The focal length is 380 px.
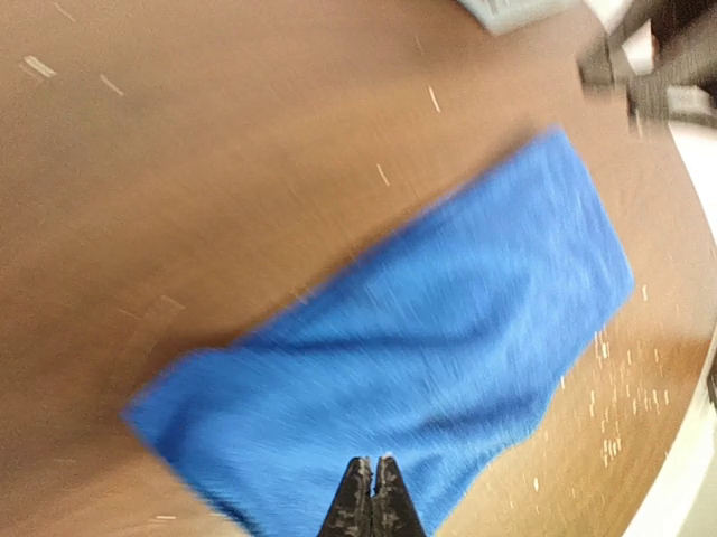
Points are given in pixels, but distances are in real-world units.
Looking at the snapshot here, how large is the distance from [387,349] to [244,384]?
2.66 inches

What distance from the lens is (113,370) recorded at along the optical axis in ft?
0.434

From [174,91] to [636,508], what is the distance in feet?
1.610

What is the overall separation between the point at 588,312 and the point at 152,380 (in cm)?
28.5

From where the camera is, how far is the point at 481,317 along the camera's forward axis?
0.203m

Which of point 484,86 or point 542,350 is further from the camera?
point 484,86

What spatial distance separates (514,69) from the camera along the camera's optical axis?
28.2 cm

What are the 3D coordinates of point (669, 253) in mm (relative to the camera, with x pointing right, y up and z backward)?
(357, 31, -347)

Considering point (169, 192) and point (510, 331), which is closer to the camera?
point (169, 192)

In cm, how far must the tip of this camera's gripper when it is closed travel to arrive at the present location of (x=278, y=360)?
7.3

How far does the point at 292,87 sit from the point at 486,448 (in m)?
0.230

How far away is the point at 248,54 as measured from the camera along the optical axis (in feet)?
0.605

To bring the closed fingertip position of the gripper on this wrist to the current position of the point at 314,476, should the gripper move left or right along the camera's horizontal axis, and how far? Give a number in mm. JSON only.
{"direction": "left", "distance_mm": 25}

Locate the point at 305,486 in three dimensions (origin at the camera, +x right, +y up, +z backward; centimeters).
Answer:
(-2.8, -9.1, -14.8)

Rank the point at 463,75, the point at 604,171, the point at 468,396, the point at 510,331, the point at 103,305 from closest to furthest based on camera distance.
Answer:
the point at 103,305 < the point at 468,396 < the point at 510,331 < the point at 463,75 < the point at 604,171

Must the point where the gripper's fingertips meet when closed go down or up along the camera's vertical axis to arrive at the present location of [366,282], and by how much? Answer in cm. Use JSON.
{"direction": "up", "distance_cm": 5.2}

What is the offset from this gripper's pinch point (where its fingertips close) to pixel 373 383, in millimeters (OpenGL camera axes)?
(2, 6, -74)

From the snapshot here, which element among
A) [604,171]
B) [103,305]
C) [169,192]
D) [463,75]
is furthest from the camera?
[604,171]

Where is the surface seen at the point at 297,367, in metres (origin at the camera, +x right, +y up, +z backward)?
(-0.030, -0.037, -0.155)

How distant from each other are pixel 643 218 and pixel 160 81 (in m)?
0.443

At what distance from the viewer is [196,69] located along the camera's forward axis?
0.171 m

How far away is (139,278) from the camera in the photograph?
0.472 feet

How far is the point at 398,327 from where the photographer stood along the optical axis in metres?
0.182

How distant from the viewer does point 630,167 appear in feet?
1.116

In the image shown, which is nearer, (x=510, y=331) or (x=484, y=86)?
(x=510, y=331)

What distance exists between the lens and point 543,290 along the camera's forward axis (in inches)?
9.22

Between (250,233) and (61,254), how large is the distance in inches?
3.61
